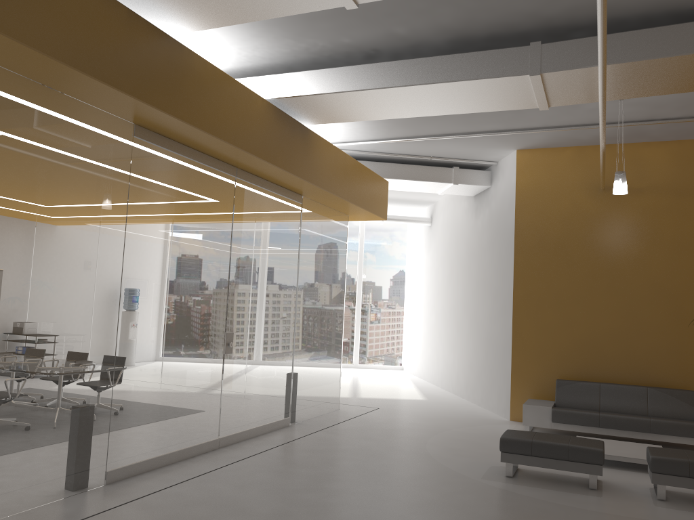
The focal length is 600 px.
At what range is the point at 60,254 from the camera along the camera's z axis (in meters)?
4.85

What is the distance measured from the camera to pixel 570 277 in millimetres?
9616

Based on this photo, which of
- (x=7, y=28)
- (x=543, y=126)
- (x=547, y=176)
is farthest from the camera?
(x=547, y=176)

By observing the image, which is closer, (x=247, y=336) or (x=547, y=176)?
(x=247, y=336)

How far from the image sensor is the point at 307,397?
894cm

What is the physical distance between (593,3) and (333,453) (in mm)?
5331

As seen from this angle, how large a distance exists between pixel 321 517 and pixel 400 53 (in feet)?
15.7

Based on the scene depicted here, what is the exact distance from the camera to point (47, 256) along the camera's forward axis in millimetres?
4738

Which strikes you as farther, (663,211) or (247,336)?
(663,211)

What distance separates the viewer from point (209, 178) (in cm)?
668

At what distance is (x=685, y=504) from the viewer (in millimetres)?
5605

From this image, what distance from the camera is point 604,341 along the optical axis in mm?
9332

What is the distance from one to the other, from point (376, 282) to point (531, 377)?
28.0 ft

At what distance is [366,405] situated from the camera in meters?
10.6

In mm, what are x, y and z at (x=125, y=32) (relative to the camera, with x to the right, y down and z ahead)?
(-1771, -1819, 4809)

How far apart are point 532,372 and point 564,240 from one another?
86.4 inches

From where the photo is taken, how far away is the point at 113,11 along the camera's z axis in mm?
4689

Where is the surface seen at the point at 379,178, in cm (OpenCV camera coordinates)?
(55, -139, 1026)

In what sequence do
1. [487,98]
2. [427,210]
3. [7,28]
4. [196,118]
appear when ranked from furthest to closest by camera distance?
1. [427,210]
2. [487,98]
3. [196,118]
4. [7,28]

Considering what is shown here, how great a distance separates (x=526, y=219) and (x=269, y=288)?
4.62 m

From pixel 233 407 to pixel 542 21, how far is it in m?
5.37

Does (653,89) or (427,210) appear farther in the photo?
(427,210)

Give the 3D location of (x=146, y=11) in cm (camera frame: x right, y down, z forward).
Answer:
(-172, -213, 513)
